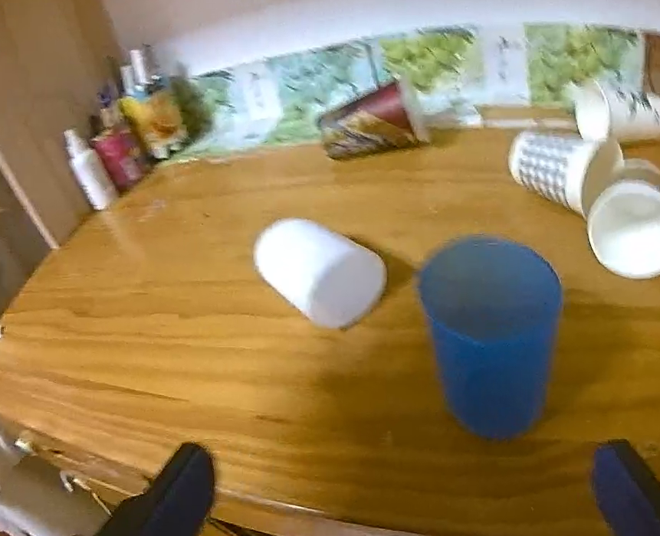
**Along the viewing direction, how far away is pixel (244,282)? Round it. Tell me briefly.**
It's roughly 16 inches from the lens.

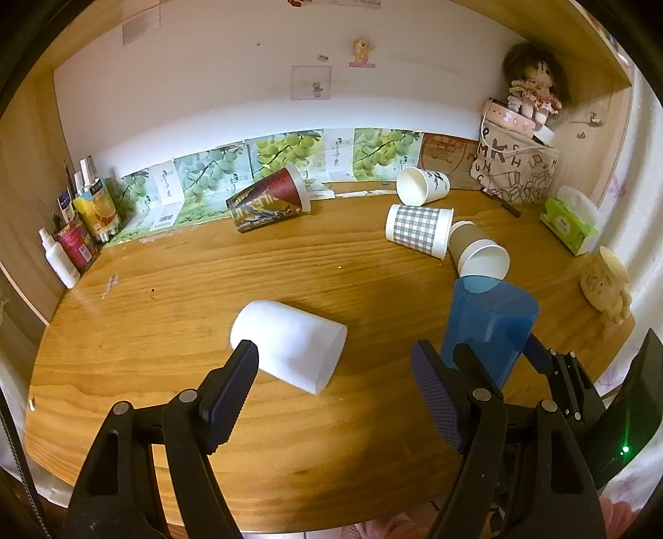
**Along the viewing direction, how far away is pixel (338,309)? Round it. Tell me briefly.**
It's roughly 11 inches from the lens.

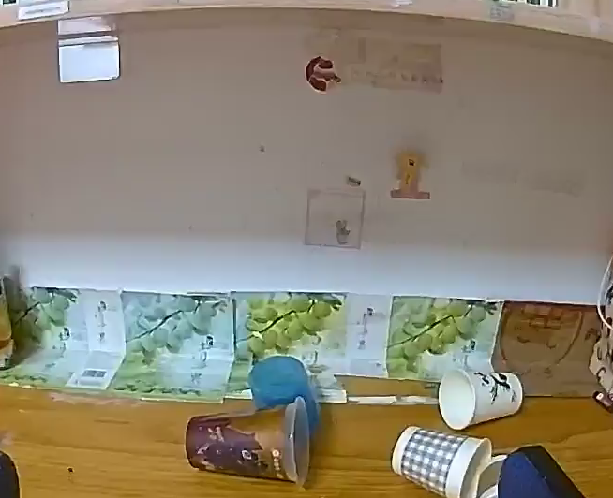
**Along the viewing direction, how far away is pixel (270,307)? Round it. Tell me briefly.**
It's roughly 30 inches from the lens.

